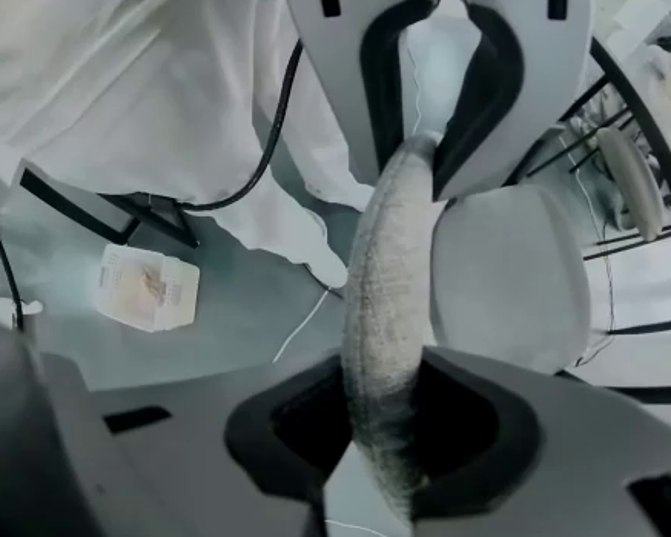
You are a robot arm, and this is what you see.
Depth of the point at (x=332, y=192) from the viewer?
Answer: 79.9 cm.
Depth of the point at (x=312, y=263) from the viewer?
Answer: 82.7 cm.
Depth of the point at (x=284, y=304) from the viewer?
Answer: 89.7 cm.
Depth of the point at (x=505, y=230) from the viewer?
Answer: 40.2 cm.
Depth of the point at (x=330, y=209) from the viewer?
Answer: 91.8 cm.
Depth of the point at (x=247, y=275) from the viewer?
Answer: 92.9 cm.
